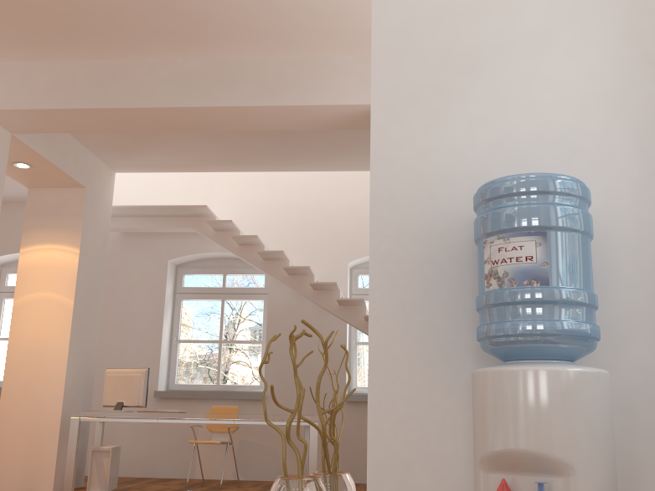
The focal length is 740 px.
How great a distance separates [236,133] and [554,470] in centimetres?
562

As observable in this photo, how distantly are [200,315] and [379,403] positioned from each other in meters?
9.12

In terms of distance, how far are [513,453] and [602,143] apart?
48.9 inches

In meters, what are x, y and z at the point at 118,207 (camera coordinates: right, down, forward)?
(-2.38, -0.44, 8.52)

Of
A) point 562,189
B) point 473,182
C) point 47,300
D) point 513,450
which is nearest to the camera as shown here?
point 513,450

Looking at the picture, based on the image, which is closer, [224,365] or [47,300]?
[47,300]

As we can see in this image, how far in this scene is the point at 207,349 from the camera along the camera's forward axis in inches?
446

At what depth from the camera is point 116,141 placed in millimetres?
7519

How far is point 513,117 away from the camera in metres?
2.77

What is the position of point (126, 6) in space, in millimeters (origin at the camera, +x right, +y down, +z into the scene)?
(-1348, -1611, 4973)

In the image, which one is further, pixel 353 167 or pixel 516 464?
pixel 353 167

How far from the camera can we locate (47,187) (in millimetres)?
7770

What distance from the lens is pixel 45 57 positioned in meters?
5.74

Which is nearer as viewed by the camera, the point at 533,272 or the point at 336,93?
the point at 533,272

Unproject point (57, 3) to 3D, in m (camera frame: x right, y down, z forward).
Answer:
(-1.81, -1.62, 4.97)

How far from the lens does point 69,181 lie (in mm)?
7546

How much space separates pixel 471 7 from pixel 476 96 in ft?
1.25

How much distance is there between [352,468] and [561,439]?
6.96m

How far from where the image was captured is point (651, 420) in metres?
2.48

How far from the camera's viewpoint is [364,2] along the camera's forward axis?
15.9 ft

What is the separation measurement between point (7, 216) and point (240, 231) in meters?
3.36

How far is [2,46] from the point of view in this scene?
559cm

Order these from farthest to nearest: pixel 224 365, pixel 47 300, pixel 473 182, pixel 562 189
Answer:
pixel 224 365
pixel 47 300
pixel 473 182
pixel 562 189
